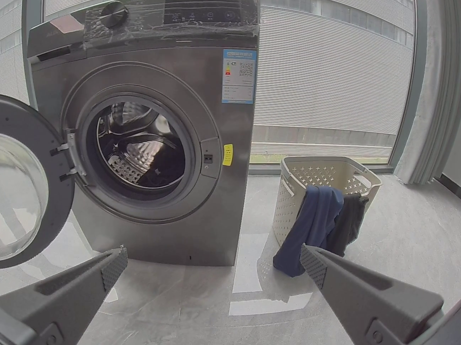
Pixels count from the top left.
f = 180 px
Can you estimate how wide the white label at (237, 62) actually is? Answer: 6.6 cm
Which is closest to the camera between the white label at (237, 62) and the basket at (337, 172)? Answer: The white label
